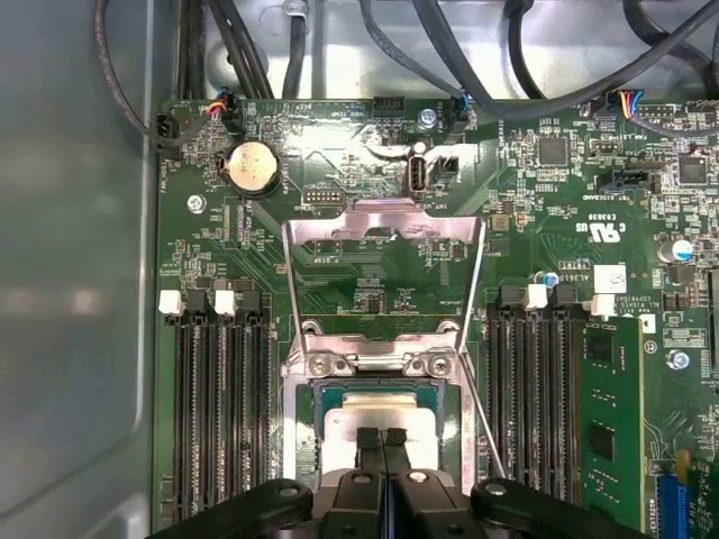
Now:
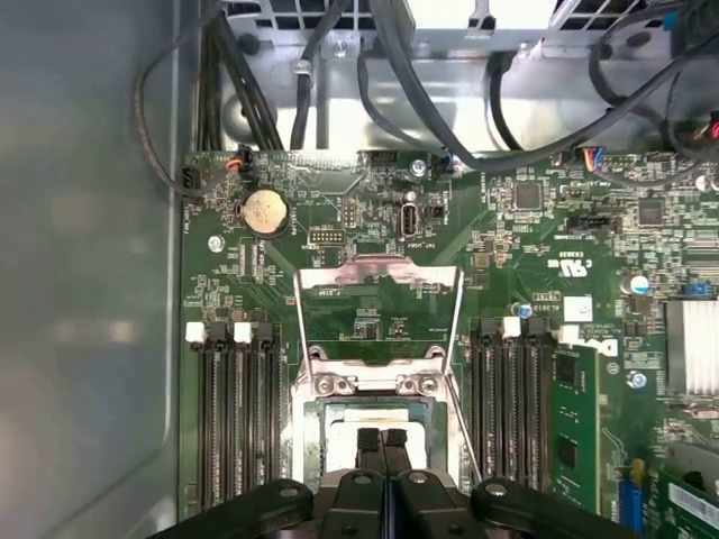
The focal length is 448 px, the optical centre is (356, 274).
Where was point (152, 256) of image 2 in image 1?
[119, 213]
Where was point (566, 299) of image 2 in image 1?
[597, 267]
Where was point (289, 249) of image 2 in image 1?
[280, 211]
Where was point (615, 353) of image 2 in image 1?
[652, 329]
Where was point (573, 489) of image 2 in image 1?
[609, 484]
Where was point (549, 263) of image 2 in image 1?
[578, 227]
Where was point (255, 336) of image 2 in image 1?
[240, 308]
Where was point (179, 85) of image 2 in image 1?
[155, 24]
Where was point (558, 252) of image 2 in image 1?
[588, 214]
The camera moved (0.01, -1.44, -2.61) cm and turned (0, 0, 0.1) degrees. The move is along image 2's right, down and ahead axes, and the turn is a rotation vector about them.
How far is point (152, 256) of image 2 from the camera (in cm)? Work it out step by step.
In image 1: (119, 213)
Lens distortion: small
Corrected for the turn = (119, 213) rotated by (0, 0, -0.1) degrees = (119, 213)
Disparity in y = 213 − 256 = -43 px
Pixels from centre = 213 − 274 = -61 px
Depth = (focal length × move down − pixels from centre × move ahead) ÷ disparity = (448 × (-1.44) − (-61) × (-2.61)) ÷ (-43) = (-645.12 − 159.21) ÷ (-43) = -804.33 ÷ (-43) = 18.7 cm
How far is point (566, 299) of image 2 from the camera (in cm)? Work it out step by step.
In image 1: (597, 267)
Lens distortion: small
Corrected for the turn = (597, 267) rotated by (0, 0, -0.1) degrees = (597, 267)
Disparity in y = 267 − 299 = -32 px
Pixels from centre = 267 − 274 = -7 px
Depth = (focal length × move down − pixels from centre × move ahead) ÷ disparity = (448 × (-1.44) − (-7) × (-2.61)) ÷ (-32) = (-645.12 − 18.27) ÷ (-32) = -663.39 ÷ (-32) = 20.7 cm
